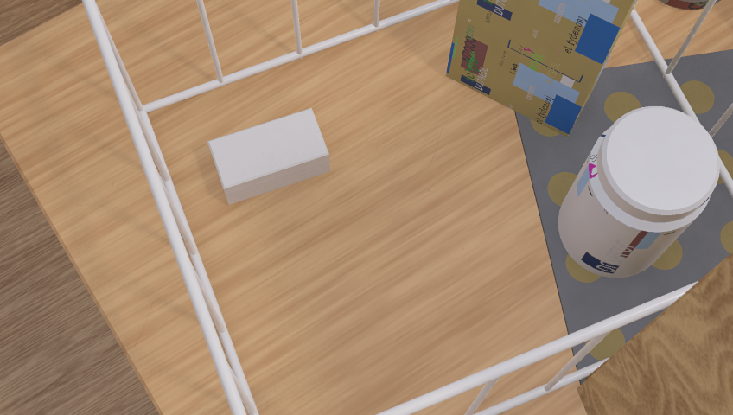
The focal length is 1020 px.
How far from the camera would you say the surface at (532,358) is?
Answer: roughly 414 mm
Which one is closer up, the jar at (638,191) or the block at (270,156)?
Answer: the jar
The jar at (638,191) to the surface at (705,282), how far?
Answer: roughly 138 mm
